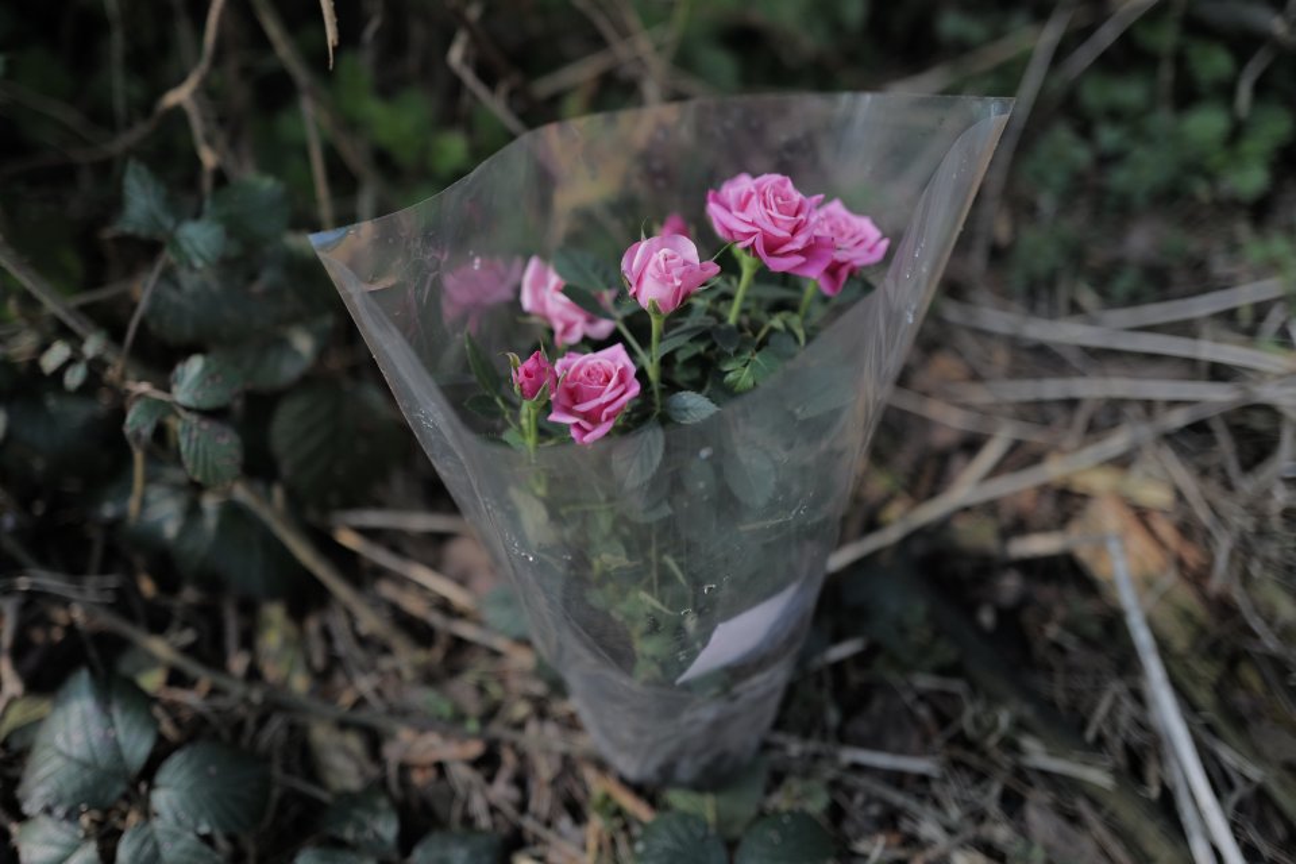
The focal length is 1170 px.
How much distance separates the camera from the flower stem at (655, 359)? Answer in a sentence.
The distance from the camera to the flower stem at (655, 359) is 17.8 inches.
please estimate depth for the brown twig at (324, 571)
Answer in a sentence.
The brown twig at (324, 571) is at a depth of 25.5 inches.
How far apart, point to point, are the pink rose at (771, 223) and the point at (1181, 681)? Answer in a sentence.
Between the pink rose at (771, 223) and the point at (1181, 681), the distance is 14.5 inches.
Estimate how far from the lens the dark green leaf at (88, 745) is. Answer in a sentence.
The dark green leaf at (88, 745) lies at roughly 21.8 inches from the camera.
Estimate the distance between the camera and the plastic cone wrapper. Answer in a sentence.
From the viewpoint of this photo, the plastic cone wrapper is 18.0 inches away.
